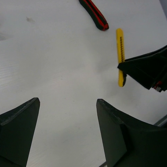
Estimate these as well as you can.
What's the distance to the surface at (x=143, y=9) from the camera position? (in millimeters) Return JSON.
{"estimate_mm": 580}
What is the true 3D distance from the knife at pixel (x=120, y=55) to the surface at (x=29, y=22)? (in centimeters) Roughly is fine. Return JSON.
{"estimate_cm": 25}
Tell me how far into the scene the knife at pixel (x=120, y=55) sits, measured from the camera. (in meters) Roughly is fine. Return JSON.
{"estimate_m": 0.30}
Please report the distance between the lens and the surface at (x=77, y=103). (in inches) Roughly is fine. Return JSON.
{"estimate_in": 15}
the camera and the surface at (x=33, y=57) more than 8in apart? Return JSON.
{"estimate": true}
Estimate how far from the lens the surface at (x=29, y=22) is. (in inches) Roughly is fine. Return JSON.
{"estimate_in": 14}
